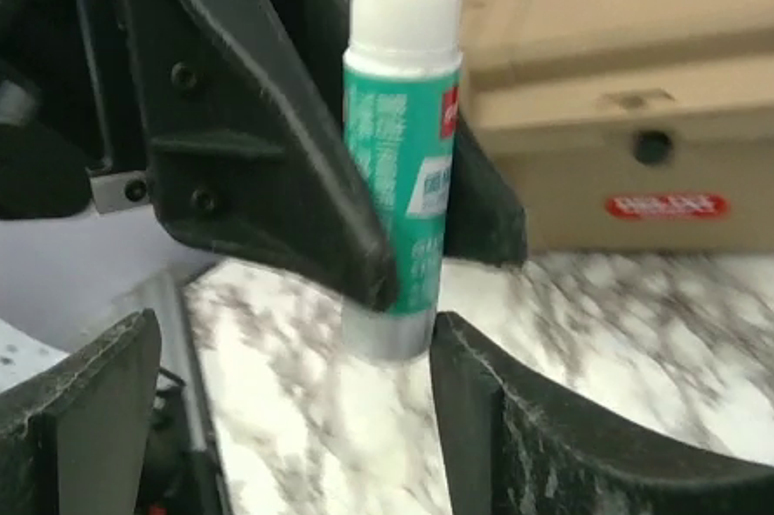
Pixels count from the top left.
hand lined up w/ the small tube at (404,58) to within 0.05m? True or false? false
